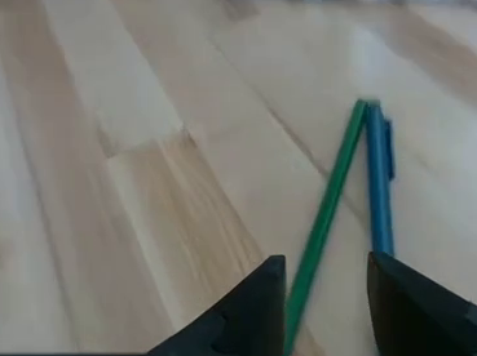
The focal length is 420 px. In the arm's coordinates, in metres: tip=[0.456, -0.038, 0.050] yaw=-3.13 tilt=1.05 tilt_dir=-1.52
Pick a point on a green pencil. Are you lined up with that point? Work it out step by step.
Green pencil: pixel (317, 237)
Where the gripper would land if lowered straight down: (325, 349)
Gap right in the picture ≈ 0.000 m
Gap up in the picture ≈ 0.046 m
Picture right, in the arm's axes = (cos(yaw), sin(yaw)) = (cos(-3.13), sin(-3.13)) = (-1.000, -0.012)
Picture up, in the arm's axes = (-sin(yaw), cos(yaw)) = (0.012, -1.000)
Move = gap right × picture right + gap up × picture up = 0.000 × (-1.000, -0.012) + 0.046 × (0.012, -1.000) = (0.001, -0.046) m
Goal = tip + move = (0.456, -0.038) + (0.001, -0.046) = (0.457, -0.084) m
Length of the move = √(0.001² + (-0.046)²) = 0.046 m
Lined up (within 0.02 m)? 0.046 ≥ 0.02, so no
